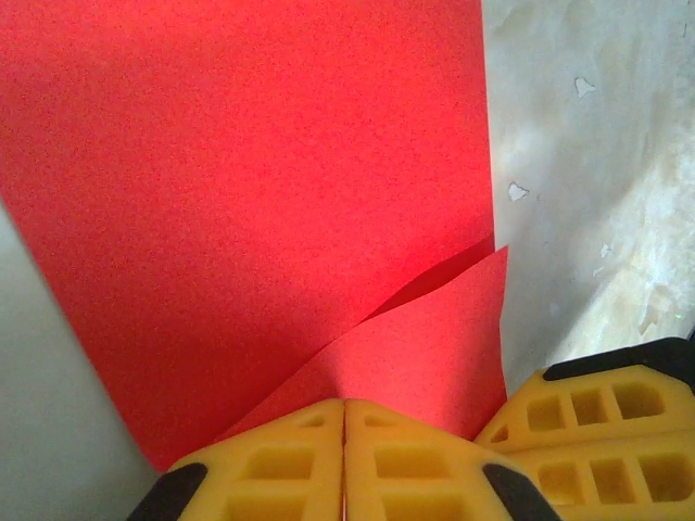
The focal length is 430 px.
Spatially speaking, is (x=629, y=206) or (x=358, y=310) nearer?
(x=358, y=310)

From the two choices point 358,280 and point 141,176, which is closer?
point 141,176

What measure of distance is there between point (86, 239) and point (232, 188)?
0.02 meters

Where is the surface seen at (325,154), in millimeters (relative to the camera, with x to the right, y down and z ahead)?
(-3, -21, 81)

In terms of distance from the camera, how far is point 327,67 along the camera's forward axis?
0.08 metres

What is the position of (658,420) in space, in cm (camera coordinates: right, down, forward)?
(7.7, 3.8, 10.3)

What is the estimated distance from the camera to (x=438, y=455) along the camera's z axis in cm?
7.0

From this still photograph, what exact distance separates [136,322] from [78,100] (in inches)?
1.24

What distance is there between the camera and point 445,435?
0.241ft

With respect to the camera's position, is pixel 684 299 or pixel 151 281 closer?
pixel 151 281

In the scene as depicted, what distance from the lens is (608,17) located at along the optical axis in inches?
5.92

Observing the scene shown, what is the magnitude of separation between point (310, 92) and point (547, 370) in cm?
10.9

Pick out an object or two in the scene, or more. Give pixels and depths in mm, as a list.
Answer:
- red paper (240, 195): 72 mm

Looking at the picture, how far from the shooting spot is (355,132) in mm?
85

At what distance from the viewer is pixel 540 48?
12.4 centimetres

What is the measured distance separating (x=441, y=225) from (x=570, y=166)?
7.4cm

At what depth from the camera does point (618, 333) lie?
0.695 feet

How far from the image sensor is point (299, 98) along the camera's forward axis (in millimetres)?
76
